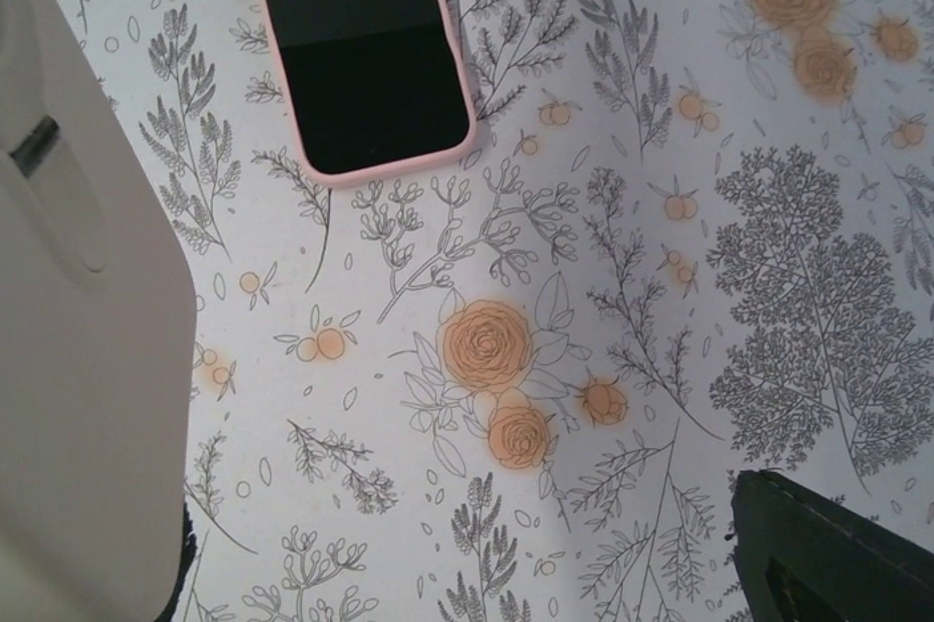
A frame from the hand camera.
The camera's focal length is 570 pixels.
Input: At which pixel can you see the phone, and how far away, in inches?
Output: (367, 69), 9.2 inches
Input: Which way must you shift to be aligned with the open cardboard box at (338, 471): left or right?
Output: not in the image
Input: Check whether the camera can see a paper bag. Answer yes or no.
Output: no
